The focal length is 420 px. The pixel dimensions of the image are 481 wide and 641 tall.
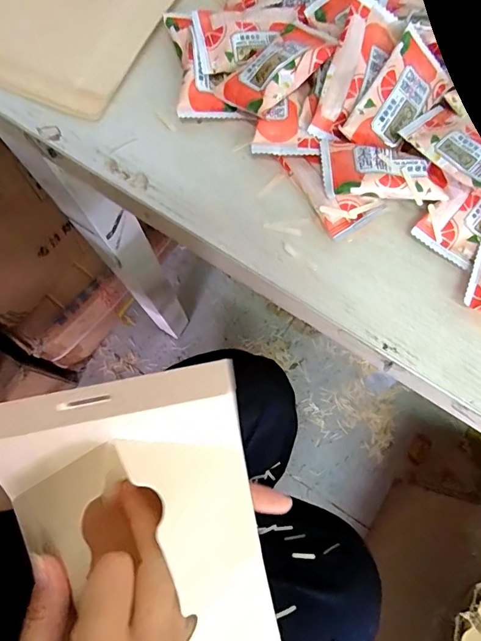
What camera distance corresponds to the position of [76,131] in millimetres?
249

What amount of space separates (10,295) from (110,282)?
16.2 centimetres

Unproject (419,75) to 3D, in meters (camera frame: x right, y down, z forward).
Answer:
(0.100, -0.137, 0.233)

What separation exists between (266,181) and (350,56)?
0.256 feet

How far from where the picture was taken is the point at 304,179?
23.5cm

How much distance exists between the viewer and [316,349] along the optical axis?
958 mm

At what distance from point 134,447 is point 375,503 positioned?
80.7 cm

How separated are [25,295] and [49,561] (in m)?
0.532

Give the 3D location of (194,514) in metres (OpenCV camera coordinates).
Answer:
(-0.024, 0.101, 0.217)

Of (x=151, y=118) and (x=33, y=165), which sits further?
(x=33, y=165)

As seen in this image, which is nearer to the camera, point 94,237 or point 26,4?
point 26,4

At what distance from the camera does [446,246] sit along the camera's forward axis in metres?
0.229

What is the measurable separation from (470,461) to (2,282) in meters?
0.903

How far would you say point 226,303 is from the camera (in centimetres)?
98.5

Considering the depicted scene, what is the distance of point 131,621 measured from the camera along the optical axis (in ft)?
0.593

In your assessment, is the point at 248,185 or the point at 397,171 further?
the point at 248,185

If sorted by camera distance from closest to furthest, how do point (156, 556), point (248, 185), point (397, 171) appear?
point (156, 556) < point (397, 171) < point (248, 185)

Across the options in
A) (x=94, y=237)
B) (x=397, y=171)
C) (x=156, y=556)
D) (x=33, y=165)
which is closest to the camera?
(x=156, y=556)

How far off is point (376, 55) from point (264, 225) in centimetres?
11.1

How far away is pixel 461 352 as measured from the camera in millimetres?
219

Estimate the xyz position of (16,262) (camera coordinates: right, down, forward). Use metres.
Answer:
(-0.319, -0.082, 0.593)

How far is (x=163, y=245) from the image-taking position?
857 mm

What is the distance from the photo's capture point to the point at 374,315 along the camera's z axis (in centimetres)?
22.2
